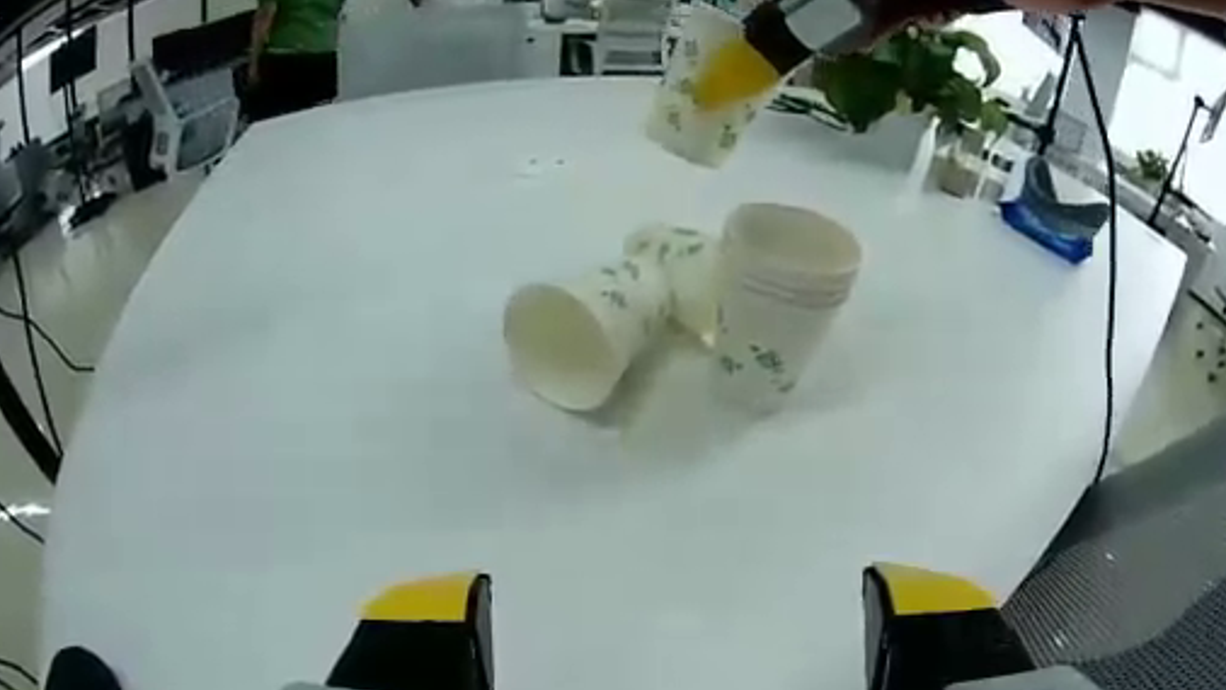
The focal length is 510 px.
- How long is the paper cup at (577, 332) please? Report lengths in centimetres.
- 9.2 centimetres.
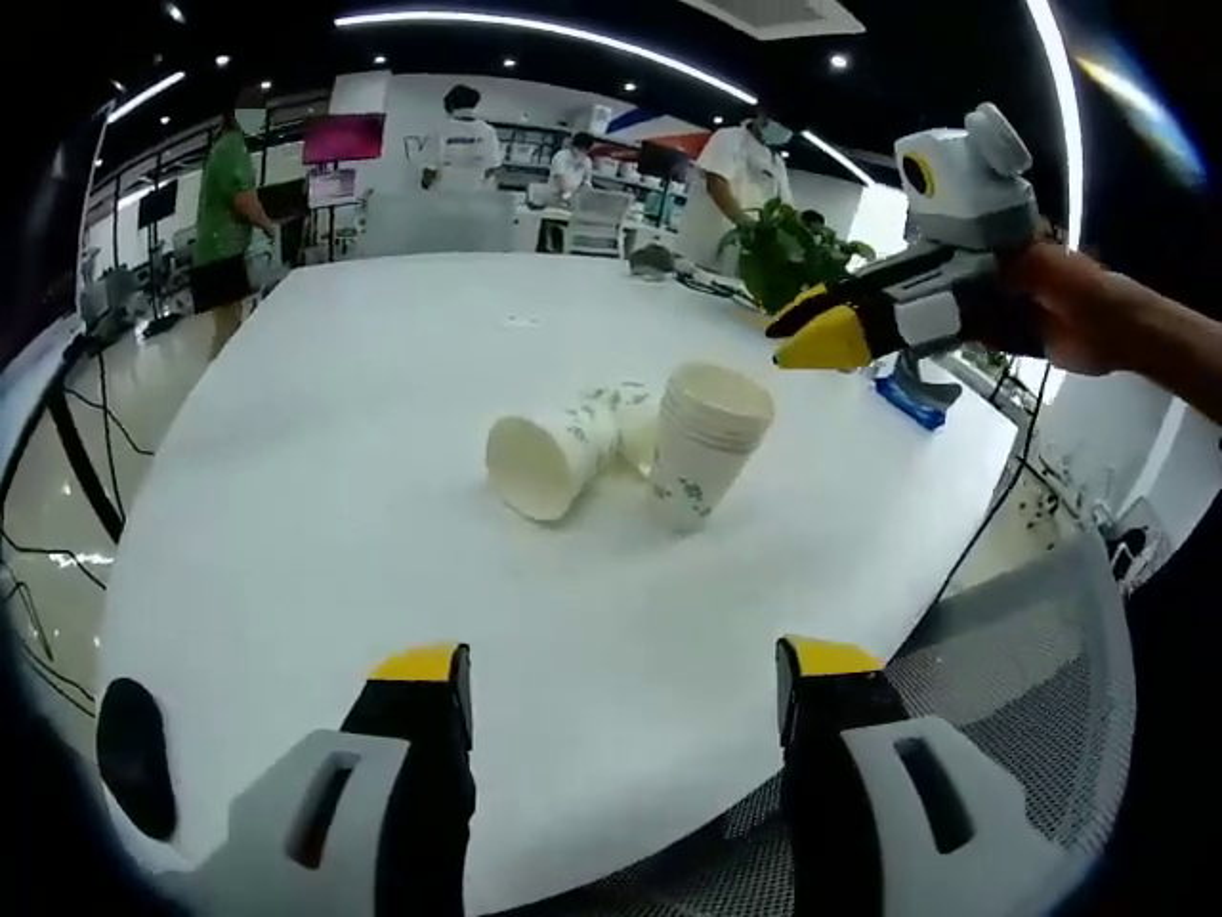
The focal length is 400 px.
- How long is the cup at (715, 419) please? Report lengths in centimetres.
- 12.1 centimetres.
